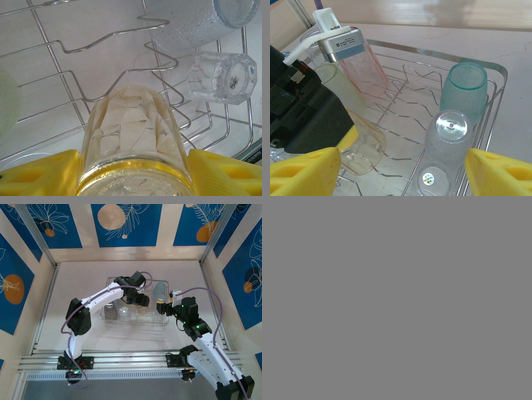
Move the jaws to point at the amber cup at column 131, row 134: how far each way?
left 0.2 cm and up 1.9 cm

